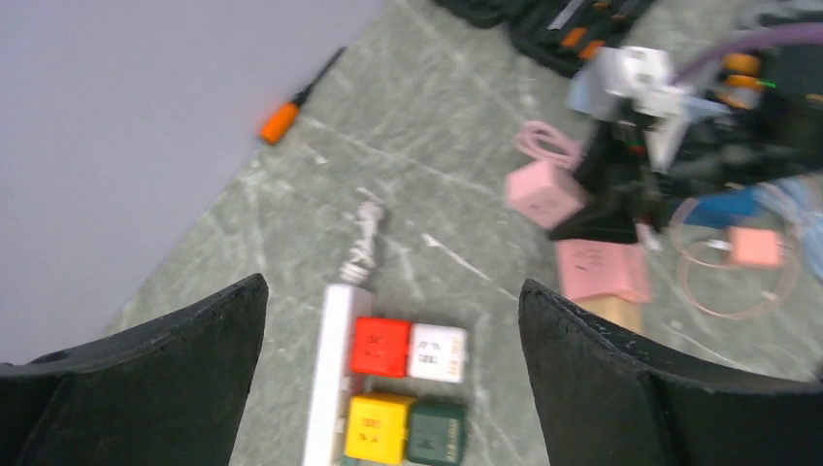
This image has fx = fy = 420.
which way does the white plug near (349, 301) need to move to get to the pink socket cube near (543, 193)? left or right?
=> Right.
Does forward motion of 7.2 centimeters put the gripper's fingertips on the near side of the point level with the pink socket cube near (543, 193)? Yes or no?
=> Yes.
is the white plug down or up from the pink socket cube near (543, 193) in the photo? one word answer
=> Down.
